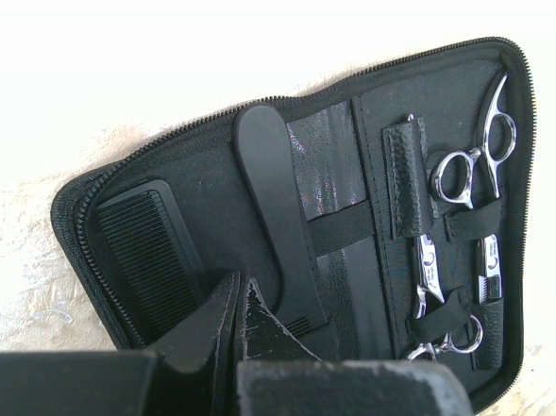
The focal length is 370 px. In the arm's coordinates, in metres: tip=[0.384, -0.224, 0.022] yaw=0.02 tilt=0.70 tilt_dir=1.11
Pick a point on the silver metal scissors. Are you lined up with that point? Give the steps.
Silver metal scissors: at (490, 108)
Going straight down, the gripper lands at: (235, 280)
Gap right in the picture ≈ 0.124 m
Gap up in the picture ≈ 0.074 m
Picture right, in the arm's axes = (cos(yaw), sin(yaw)) = (cos(0.02), sin(0.02)) = (1.000, 0.020)
Picture up, in the arm's axes = (-sin(yaw), cos(yaw)) = (-0.020, 1.000)
Move = gap right * picture right + gap up * picture up = 0.124 * (1.000, 0.020) + 0.074 * (-0.020, 1.000) = (0.123, 0.076) m
New position = tip + move = (0.384, -0.224) + (0.123, 0.076) = (0.507, -0.148) m
Length of the move = sqrt(0.123^2 + 0.076^2) = 0.145 m
Lined up (within 0.02 m)? 0.145 >= 0.02, so no
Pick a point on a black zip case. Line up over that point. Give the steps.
Black zip case: at (305, 207)
Going straight down, the gripper lands at: (235, 280)
Gap right in the picture ≈ 0.033 m
Gap up in the picture ≈ 0.029 m
Picture right, in the arm's axes = (cos(yaw), sin(yaw)) = (cos(0.02), sin(0.02)) = (1.000, 0.020)
Picture up, in the arm's axes = (-sin(yaw), cos(yaw)) = (-0.020, 1.000)
Move = gap right * picture right + gap up * picture up = 0.033 * (1.000, 0.020) + 0.029 * (-0.020, 1.000) = (0.032, 0.030) m
New position = tip + move = (0.384, -0.224) + (0.032, 0.030) = (0.416, -0.194) m
Length of the move = sqrt(0.032^2 + 0.030^2) = 0.044 m
Lined up before the move (within 0.02 m)? 0.044 >= 0.02, so no
